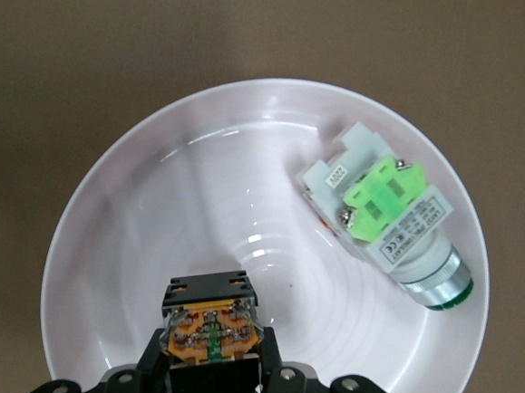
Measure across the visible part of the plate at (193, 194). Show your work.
Physical size ≈ 17.5 cm
Edges: (60, 220), (487, 266)
Size in pixels = √((487 - 60)² + (266 - 220)²) = 429 px
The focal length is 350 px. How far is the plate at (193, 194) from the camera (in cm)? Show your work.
Distance from the camera = focal length × physical size / size in pixels = 350 × 17.5 / 429 = 14.3 cm
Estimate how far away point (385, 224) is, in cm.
13.1
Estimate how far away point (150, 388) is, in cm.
12.1
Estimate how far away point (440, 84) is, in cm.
15.8
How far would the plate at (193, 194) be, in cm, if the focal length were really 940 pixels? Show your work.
Distance from the camera = focal length × physical size / size in pixels = 940 × 17.5 / 429 = 38.3 cm
